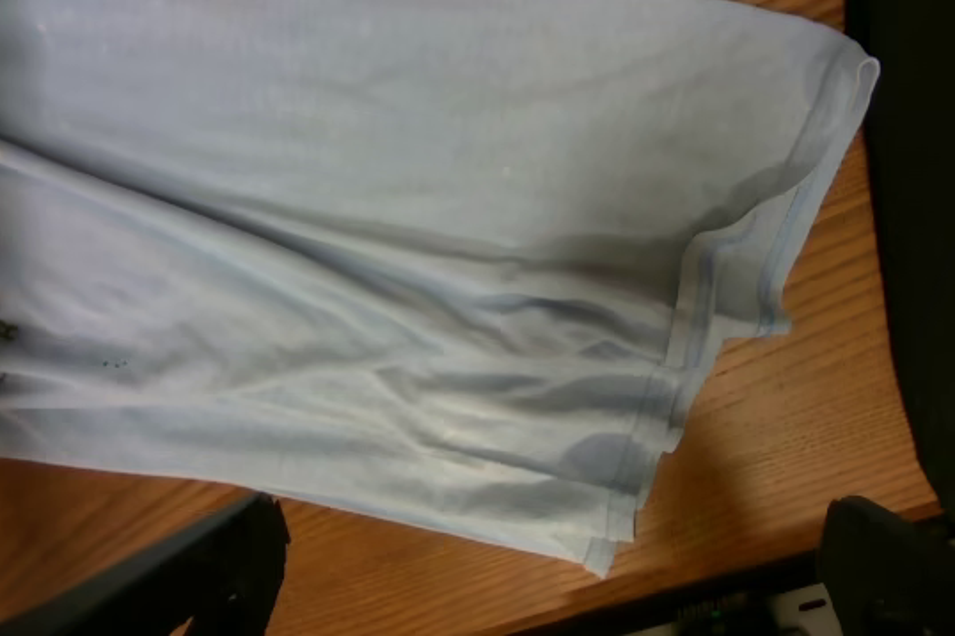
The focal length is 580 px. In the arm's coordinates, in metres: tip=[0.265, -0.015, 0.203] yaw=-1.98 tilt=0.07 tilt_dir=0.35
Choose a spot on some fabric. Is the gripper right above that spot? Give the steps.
Fabric: at (402, 226)
Spot straight below the gripper: (574, 228)
Error right in the picture ≈ -0.089 m
Error up in the picture ≈ -0.001 m
Picture right, in the arm's axes = (cos(yaw), sin(yaw)) = (cos(-1.98), sin(-1.98)) = (-0.398, -0.917)
Picture up, in the arm's axes = (-sin(yaw), cos(yaw)) = (0.917, -0.398)
Move = error right × picture right + error up × picture up = -0.089 × (-0.398, -0.917) + (-0.001) × (0.917, -0.398) = (0.035, 0.082) m
Goal = tip + move = (0.265, -0.015) + (0.035, 0.082) = (0.300, 0.067) m
Length of the move = √(0.035² + 0.082²) = 0.089 m
Lined up (within 0.02 m)? 0.089 ≥ 0.02, so no
